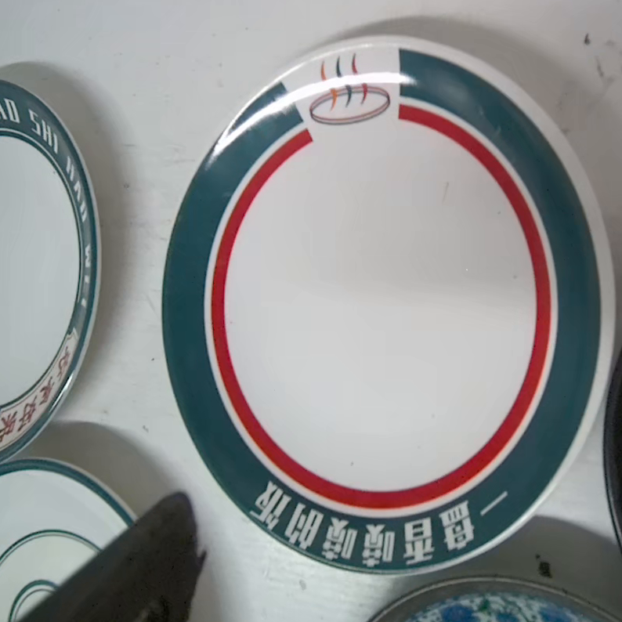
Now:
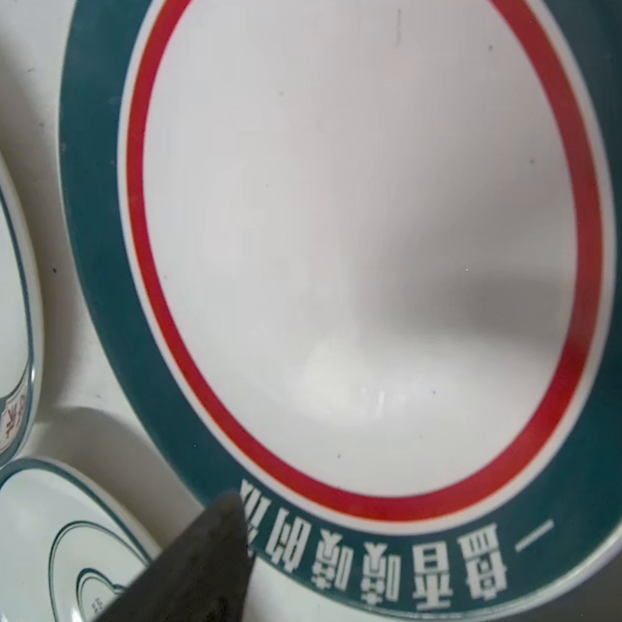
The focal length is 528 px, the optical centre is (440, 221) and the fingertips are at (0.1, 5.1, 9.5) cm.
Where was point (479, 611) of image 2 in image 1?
[449, 559]
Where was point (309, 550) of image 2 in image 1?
[320, 532]
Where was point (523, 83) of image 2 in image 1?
[515, 236]
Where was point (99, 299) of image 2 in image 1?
[171, 335]
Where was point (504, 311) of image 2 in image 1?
[486, 366]
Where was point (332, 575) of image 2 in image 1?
[339, 549]
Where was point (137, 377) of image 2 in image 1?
[192, 399]
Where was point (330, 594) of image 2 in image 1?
[337, 563]
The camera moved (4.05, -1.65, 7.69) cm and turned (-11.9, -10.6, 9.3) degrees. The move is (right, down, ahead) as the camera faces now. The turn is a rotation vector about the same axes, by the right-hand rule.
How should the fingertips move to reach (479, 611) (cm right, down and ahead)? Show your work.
In image 1: (449, 559)
Lens distortion: small
With the camera's turn undone = (449, 559) rotated by (11.9, 10.6, -9.3) degrees = (585, 415)
Shift in y = 415 - 611 = -196 px
Pixels from centre = 415 - 221 = 194 px
Depth = (focal length · move down - pixels from centre · move ahead) / shift = (528 · (-1.65) - 194 · 7.69) / (-196) = (-871.2 - 1491.86) / (-196) = -2363.06 / (-196) = 12.1 cm
Right of the camera ≈ 0.9 cm
Down from the camera ≈ 8.4 cm
Offset = (right, down, depth) - fingertips = (0.9, 8.4, 12.1) - (0.1, 5.1, 9.5) = (0.8, 3.3, 2.6) cm
Would closing now pinch that exact spot? no
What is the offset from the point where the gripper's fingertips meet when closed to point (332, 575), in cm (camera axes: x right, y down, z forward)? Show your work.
In image 1: (339, 549)
Lens distortion: small
With the camera's turn undone = (339, 549) rotated by (11.9, 10.6, -9.3) degrees = (483, 414)
Shift in y = 414 - 575 = -161 px
Pixels from centre = 414 - 221 = 193 px
Depth = (focal length · move down - pixels from centre · move ahead) / shift = (528 · (-1.65) - 193 · 7.69) / (-161) = (-871.2 - 1484.17) / (-161) = -2355.37 / (-161) = 14.6 cm
Right of the camera ≈ -3.0 cm
Down from the camera ≈ 9.1 cm
Offset = (right, down, depth) - fingertips = (-3.0, 9.1, 14.6) - (0.1, 5.1, 9.5) = (-3.1, 4.0, 5.1) cm
Would closing now pinch that exact spot? no
